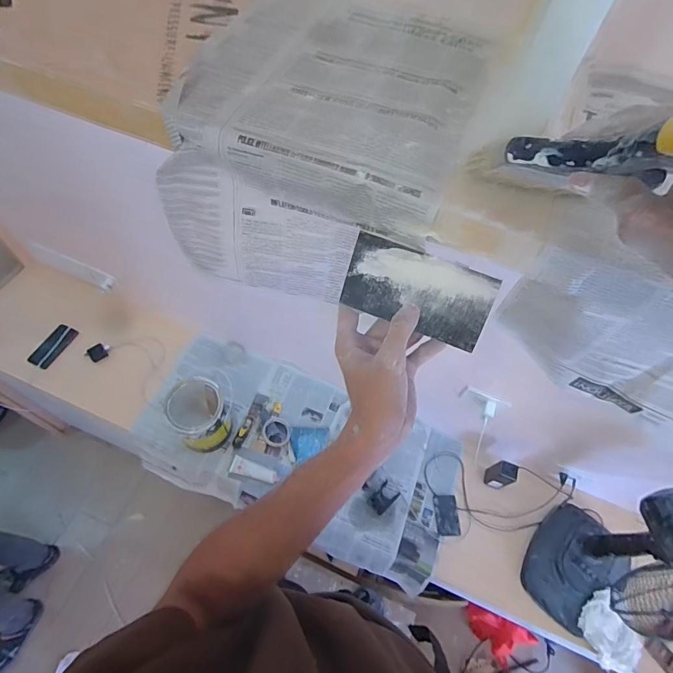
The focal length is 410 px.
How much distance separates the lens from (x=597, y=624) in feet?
3.605

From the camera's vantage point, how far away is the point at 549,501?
1.240 m

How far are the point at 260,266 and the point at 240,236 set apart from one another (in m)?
0.042

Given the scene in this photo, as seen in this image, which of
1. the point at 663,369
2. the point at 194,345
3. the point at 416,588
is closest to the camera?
the point at 663,369

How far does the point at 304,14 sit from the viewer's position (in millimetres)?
491

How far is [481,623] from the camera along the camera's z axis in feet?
5.715

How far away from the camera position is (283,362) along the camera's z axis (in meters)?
1.457

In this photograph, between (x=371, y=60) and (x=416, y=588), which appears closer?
(x=371, y=60)

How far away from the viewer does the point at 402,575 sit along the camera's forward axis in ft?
4.008

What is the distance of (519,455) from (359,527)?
53.3cm

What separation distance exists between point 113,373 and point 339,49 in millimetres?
1435

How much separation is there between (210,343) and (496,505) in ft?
3.575

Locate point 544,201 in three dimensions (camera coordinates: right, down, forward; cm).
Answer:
(17.2, -11.1, 33.7)

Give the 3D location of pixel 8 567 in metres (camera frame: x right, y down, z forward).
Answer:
(-1.383, 0.974, 1.720)

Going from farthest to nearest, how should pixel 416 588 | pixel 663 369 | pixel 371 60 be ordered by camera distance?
pixel 416 588 → pixel 371 60 → pixel 663 369

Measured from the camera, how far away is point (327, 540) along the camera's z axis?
121.1 cm

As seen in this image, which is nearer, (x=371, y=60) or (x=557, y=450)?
(x=371, y=60)

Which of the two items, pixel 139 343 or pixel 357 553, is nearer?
pixel 357 553

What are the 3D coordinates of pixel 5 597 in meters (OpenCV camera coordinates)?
(-1.236, 0.977, 1.523)

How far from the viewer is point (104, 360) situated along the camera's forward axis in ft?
4.976

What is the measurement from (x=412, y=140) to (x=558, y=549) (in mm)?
1249

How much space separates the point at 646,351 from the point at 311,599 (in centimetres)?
41.9

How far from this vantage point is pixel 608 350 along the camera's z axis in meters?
0.402
